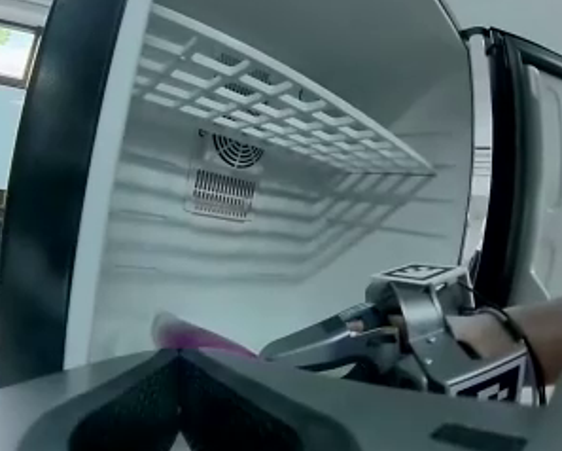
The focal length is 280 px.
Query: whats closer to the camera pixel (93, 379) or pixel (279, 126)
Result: pixel (93, 379)
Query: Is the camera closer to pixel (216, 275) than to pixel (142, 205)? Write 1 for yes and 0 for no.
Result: 0
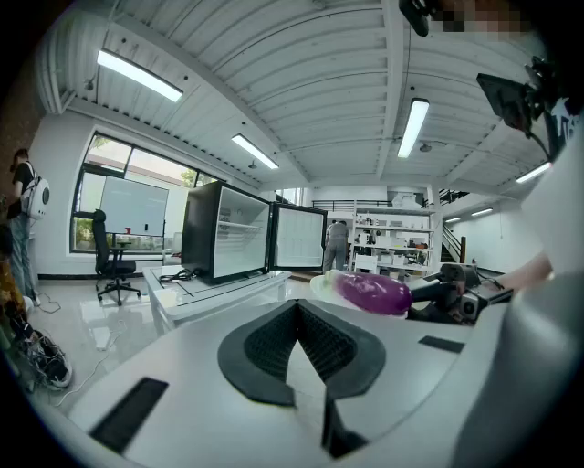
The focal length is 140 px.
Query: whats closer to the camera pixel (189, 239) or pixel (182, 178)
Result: pixel (189, 239)
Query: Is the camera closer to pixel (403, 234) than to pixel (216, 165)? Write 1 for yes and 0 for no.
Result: 1
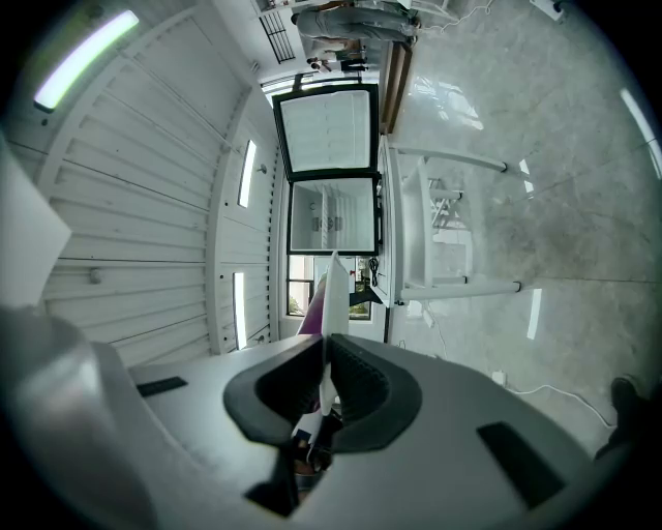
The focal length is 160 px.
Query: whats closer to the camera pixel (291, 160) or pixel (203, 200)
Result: pixel (291, 160)
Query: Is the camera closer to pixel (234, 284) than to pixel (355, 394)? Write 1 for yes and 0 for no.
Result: 0
